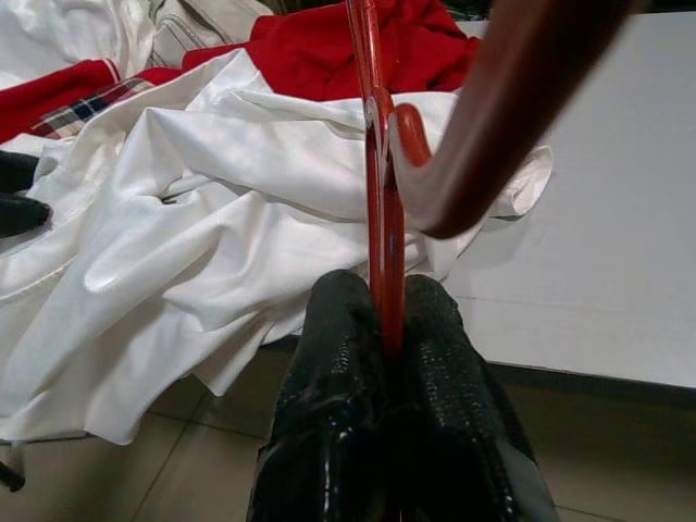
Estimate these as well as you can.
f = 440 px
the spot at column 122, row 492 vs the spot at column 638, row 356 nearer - the spot at column 638, row 356
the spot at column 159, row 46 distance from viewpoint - 42.2 cm
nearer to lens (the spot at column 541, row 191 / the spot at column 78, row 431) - the spot at column 78, row 431
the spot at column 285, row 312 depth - 24.4 cm
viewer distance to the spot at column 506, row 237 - 27.4 cm
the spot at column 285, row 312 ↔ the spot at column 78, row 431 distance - 12.0 cm
